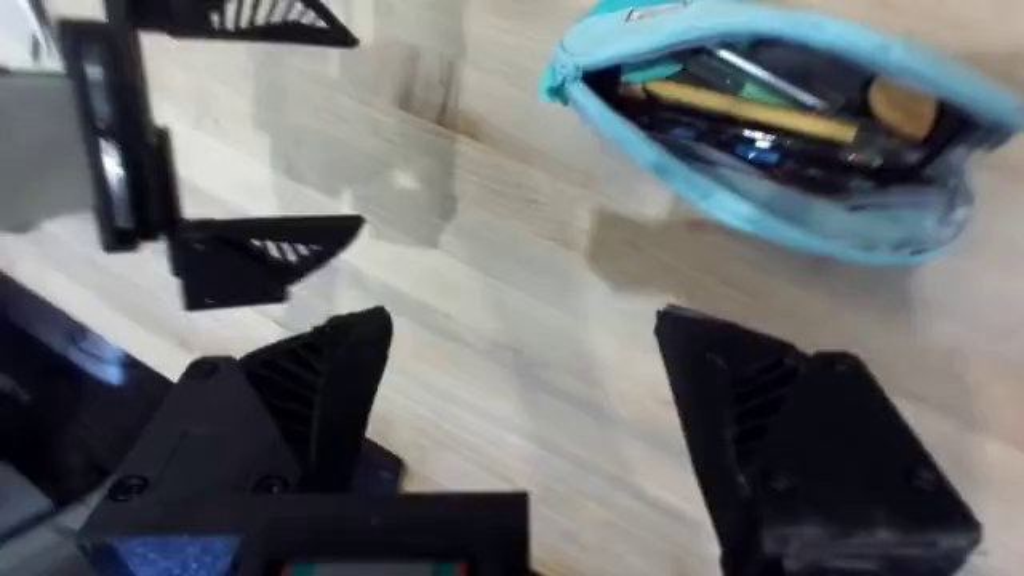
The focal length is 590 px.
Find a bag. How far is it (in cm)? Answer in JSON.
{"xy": [887, 221], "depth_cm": 27.5}
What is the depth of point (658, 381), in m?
0.412
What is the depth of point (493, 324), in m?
0.455
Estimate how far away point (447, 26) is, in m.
0.415
